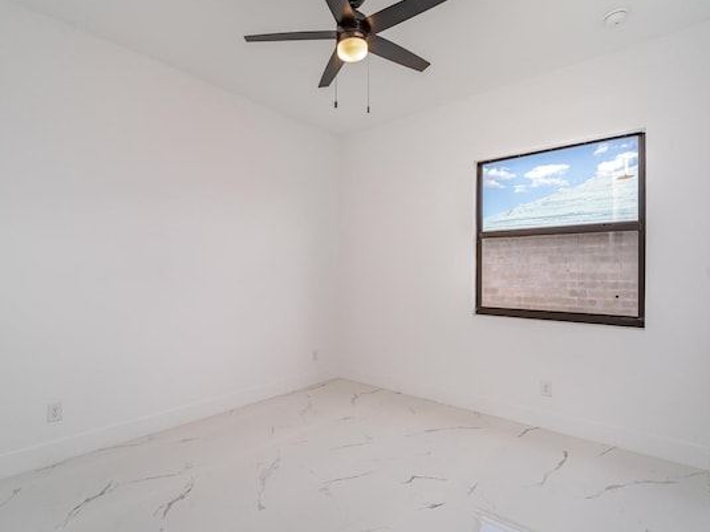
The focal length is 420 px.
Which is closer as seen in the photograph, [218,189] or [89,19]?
[89,19]

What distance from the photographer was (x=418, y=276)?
13.5ft

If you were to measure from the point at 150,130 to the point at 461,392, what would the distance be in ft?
11.0

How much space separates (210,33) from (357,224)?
7.84ft

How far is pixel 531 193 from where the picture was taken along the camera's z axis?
3569 mm

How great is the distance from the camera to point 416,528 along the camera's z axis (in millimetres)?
2050

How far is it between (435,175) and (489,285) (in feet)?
3.74

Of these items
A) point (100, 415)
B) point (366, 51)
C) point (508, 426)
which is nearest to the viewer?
point (366, 51)

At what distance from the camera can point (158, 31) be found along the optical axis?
2.73m

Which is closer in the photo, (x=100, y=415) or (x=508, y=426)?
(x=100, y=415)

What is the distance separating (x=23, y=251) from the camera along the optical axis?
95.9 inches

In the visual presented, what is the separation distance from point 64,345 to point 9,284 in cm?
49

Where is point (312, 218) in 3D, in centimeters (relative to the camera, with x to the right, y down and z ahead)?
(-47, -51, 448)

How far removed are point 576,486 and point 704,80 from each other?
2.62 m

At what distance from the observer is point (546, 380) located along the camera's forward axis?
3360 millimetres

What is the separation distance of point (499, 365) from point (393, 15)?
2766 millimetres

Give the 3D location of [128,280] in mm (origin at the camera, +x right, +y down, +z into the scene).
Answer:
(-1645, 106, 2929)

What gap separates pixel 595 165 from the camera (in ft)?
10.7

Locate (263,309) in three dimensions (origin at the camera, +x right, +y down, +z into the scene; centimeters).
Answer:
(-88, 42, 392)

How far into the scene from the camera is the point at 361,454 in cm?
282

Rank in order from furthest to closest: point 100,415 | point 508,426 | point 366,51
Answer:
point 508,426 → point 100,415 → point 366,51

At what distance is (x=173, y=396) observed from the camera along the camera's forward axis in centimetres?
319

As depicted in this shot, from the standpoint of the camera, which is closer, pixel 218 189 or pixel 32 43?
pixel 32 43
